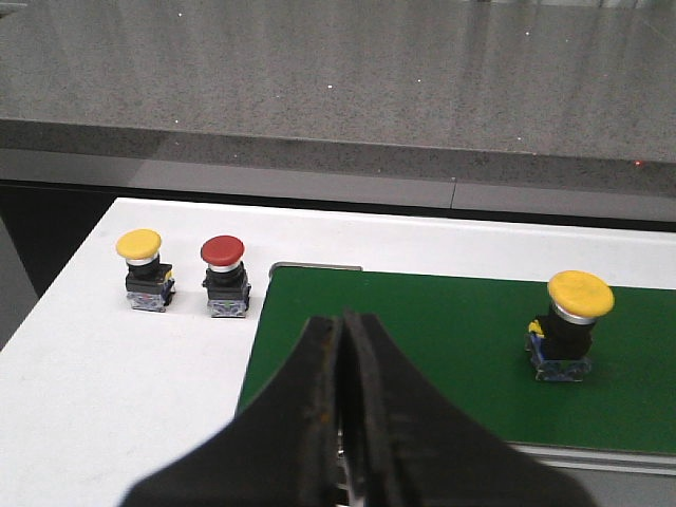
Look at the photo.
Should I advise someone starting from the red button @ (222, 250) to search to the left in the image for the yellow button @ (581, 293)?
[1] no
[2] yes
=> [1]
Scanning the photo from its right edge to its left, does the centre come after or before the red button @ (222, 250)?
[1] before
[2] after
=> [1]
